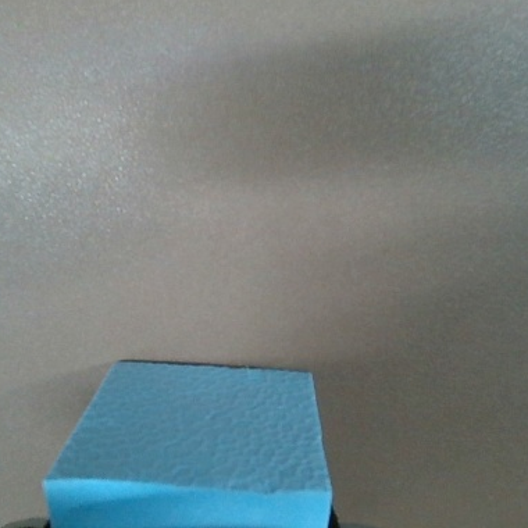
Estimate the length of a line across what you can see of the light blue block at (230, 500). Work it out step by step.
Physical size ≈ 5.7 cm
Edges: (47, 500), (330, 500)
Size in pixels = 330 − 47 = 283 px
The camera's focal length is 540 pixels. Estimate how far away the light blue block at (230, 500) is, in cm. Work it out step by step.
Distance from the camera = focal length × physical size / size in pixels = 540 × 5.7 / 283 = 10.9 cm
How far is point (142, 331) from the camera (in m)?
0.155
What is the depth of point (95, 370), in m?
0.160
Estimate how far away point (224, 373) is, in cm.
15.4
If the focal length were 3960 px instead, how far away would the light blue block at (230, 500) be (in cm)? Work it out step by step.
Distance from the camera = focal length × physical size / size in pixels = 3960 × 5.7 / 283 = 79.8 cm
